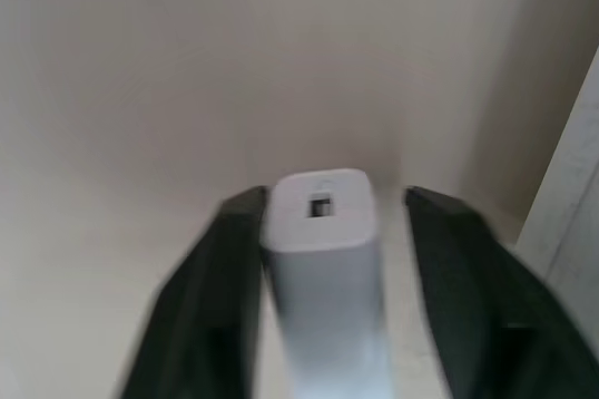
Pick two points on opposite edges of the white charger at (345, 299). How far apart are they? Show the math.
Actual size ≈ 2.2 cm
Opposite edges: (275, 306), (383, 296)
Size in the image = √((383 − 275)² + (306 − 296)²) = 108 px
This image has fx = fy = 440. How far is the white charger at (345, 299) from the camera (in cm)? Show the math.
Depth = focal length × actual size / size in the image = 440 × 2.2 / 108 = 9.0 cm
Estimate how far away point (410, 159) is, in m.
0.108
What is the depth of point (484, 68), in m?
0.099
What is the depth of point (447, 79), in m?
0.101
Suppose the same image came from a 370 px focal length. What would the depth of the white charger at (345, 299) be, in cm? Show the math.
Depth = focal length × actual size / size in the image = 370 × 2.2 / 108 = 7.5 cm
